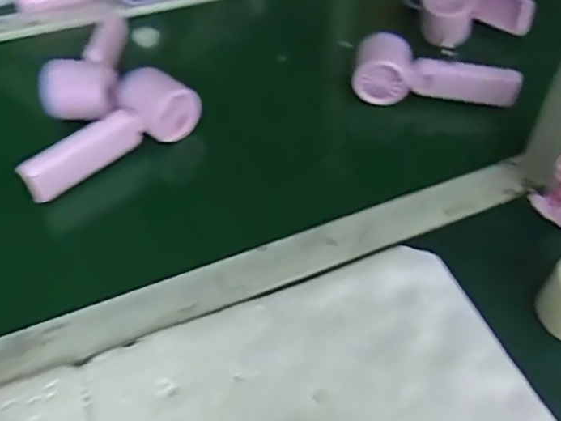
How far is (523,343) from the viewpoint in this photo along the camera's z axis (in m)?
0.453

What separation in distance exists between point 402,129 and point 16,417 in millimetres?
446

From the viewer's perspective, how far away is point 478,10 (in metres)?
0.684

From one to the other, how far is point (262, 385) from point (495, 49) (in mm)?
509

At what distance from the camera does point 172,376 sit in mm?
391

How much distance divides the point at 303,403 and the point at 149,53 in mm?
520

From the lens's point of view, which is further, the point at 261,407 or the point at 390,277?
the point at 390,277

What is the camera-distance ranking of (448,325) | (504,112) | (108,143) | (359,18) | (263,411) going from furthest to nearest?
(359,18)
(504,112)
(108,143)
(448,325)
(263,411)

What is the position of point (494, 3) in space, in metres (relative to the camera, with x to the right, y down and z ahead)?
(0.251, -0.243, 0.662)

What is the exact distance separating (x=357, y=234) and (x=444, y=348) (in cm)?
12.4

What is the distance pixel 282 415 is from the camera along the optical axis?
1.206 ft

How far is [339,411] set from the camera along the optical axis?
37.5cm

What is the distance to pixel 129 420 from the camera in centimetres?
37.2

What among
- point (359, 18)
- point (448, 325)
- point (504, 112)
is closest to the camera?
point (448, 325)

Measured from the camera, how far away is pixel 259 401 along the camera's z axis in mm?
375

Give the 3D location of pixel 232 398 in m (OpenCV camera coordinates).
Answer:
(-0.031, 0.122, 0.376)

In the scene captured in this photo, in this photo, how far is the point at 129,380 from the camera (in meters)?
0.390

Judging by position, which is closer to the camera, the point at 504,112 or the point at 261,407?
the point at 261,407

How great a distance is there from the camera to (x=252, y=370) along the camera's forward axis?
0.391 metres

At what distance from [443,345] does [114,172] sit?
13.58 inches

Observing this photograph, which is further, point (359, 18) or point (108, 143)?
point (359, 18)

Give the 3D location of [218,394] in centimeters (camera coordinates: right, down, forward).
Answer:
(-4.0, 12.0, 37.9)

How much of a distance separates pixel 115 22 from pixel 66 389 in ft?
1.360
